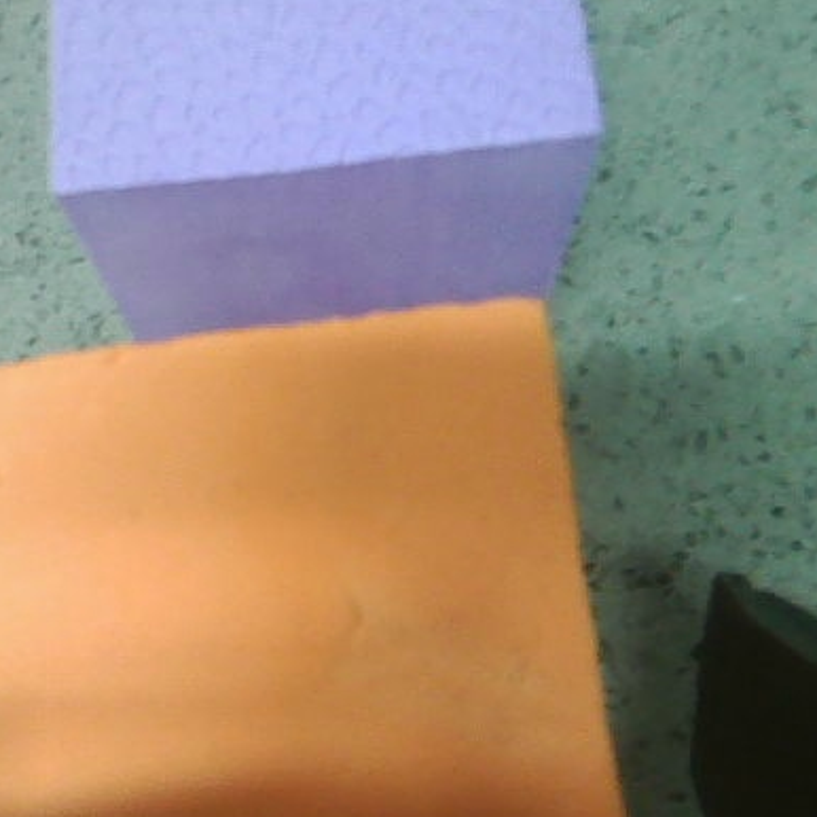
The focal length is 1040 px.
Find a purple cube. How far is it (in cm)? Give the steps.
Location: (297, 140)
Endpoints: (53, 150), (595, 150)
Size in the image = 595 − 53 = 542 px
Real size ≈ 5.9 cm
Depth = focal length × real size ÷ size in the image = 1040 × 5.9 ÷ 542 = 11.3 cm
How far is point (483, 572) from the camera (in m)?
0.097
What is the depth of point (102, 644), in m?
0.097
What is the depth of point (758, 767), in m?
0.095
